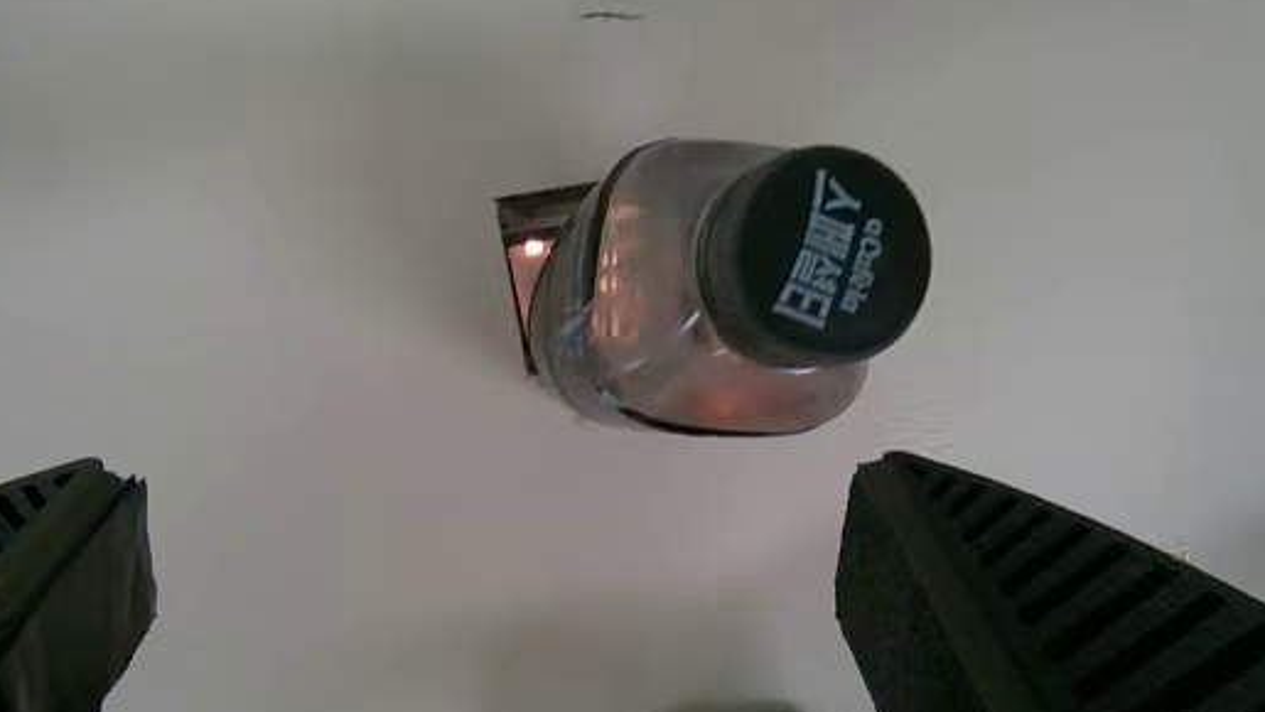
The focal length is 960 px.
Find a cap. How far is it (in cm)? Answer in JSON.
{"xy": [814, 254], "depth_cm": 16.9}
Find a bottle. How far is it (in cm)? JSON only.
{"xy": [720, 290], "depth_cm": 17.2}
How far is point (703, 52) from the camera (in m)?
0.337
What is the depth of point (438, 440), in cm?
32.0
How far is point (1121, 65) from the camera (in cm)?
36.8
